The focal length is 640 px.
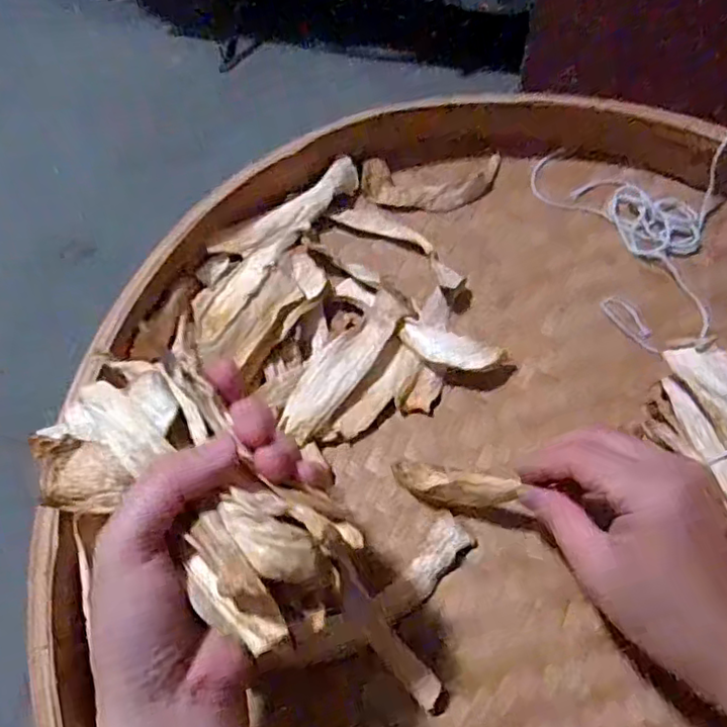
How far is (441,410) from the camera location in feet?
1.328

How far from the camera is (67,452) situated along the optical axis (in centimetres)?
25.5

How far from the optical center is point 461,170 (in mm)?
473

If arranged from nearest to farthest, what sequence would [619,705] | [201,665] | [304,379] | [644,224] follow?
[201,665]
[619,705]
[304,379]
[644,224]

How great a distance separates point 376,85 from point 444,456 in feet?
4.508

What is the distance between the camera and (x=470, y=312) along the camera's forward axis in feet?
1.443

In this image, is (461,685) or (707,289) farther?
(707,289)

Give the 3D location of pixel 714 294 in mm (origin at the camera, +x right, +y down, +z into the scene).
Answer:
(235, -46, 422)

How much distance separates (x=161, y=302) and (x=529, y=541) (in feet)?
0.888

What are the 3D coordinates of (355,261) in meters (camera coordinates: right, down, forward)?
(-0.006, -0.072, 0.450)

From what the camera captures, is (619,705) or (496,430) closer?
(619,705)

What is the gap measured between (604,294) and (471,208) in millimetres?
114

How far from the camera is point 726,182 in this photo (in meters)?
0.444

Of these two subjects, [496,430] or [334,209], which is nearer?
[496,430]

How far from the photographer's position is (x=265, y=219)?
448 mm

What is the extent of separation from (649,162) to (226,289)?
0.318 meters

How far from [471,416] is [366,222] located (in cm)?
16.0

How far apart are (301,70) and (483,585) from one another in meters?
1.514

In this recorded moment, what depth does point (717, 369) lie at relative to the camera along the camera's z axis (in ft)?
1.103

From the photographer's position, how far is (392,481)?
0.386 meters

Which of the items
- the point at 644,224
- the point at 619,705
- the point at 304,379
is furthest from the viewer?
the point at 644,224

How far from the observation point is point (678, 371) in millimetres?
349

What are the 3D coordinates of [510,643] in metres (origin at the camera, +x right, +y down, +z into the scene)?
(0.079, 0.150, 0.341)
